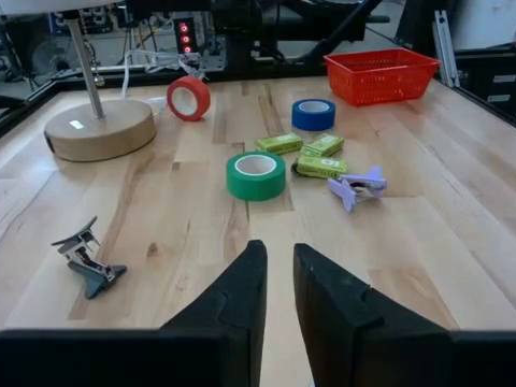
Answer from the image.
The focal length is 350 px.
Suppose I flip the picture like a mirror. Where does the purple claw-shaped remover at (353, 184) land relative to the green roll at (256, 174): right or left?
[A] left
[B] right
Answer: A
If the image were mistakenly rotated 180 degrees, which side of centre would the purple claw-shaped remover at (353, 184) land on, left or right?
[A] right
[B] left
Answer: B
